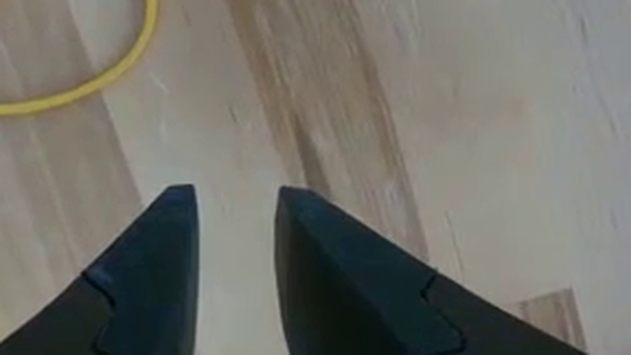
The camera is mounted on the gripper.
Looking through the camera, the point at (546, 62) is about 15.9 centimeters away.
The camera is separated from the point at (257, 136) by 15.9 centimeters.
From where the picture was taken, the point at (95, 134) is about 15.6 centimeters away.
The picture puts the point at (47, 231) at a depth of 16.2 centimeters.
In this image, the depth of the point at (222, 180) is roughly 16.2 centimeters.
